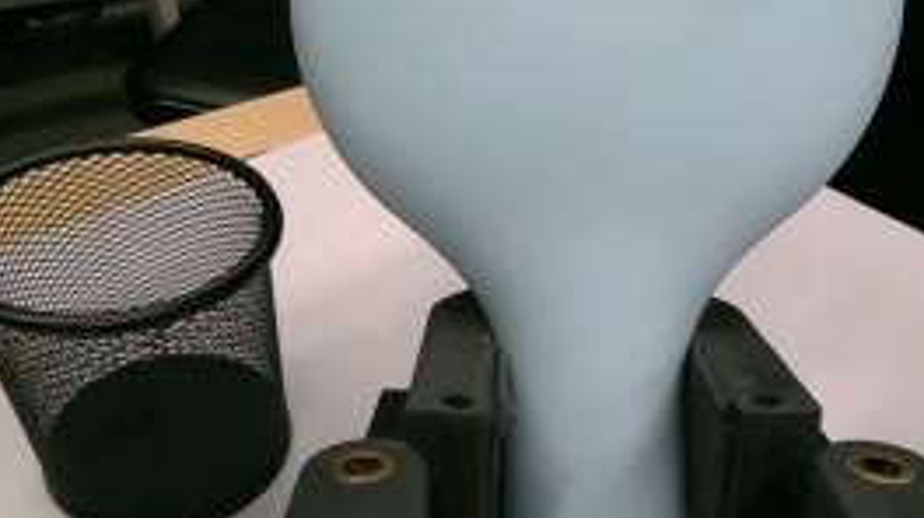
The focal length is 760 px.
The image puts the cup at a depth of 9.9 in.
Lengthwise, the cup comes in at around 5.0 in.
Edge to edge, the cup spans 3.3 in.
